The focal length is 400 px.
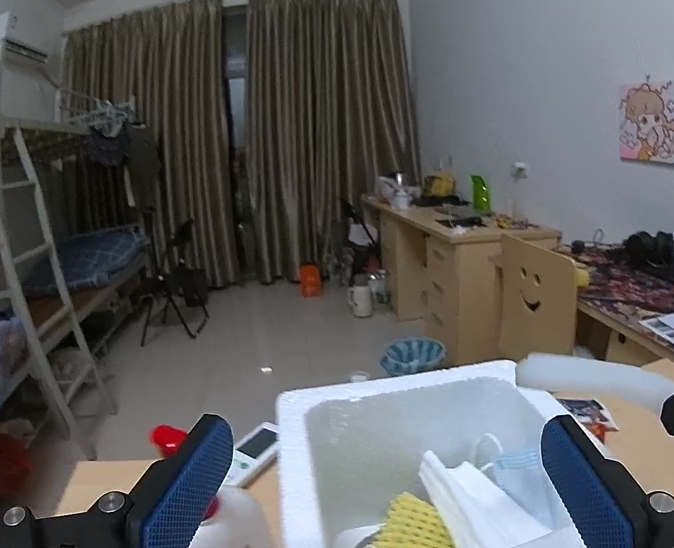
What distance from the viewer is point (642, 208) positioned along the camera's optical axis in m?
1.115

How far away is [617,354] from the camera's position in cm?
70.9

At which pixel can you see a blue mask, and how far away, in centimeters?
[519, 470], 21.4 centimeters

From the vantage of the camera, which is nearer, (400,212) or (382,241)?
(400,212)

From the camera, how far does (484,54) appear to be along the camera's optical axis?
6.823ft

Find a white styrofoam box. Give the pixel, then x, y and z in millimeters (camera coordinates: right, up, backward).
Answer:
(384,392), at (31, -80, -258)

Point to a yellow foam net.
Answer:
(416,534)

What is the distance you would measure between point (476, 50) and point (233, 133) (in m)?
2.228

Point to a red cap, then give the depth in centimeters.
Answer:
(168,437), 16.5 centimeters

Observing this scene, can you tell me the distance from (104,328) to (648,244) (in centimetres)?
312.6

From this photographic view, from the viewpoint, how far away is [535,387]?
6.11 inches

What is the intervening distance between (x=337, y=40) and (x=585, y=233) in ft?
9.118

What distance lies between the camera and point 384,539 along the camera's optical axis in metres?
0.206

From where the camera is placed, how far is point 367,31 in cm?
315.9

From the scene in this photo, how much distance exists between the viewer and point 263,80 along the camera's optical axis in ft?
10.352

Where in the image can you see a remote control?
[255, 450]

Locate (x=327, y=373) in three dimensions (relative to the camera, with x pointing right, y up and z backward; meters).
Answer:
(-0.052, -0.513, -2.019)

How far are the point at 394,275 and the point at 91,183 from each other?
2.856 m

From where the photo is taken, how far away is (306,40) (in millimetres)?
3113

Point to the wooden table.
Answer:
(100, 486)

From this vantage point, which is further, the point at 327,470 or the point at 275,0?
the point at 275,0

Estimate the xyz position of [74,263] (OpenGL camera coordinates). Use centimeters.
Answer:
(-203.0, 12.0, -257.5)

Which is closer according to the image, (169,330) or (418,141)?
(169,330)
